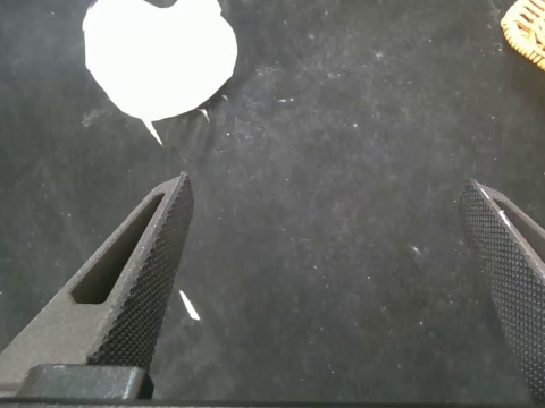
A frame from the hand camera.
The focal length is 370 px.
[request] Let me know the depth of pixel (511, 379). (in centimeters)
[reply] 17.7 centimeters
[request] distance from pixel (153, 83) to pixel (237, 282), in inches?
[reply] 6.5 inches
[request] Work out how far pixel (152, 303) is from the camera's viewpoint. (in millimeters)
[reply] 97 millimeters
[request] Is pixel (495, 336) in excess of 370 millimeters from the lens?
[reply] No
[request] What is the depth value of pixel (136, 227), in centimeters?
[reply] 10.4 centimeters
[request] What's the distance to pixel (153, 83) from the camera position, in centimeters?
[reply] 28.2 centimeters
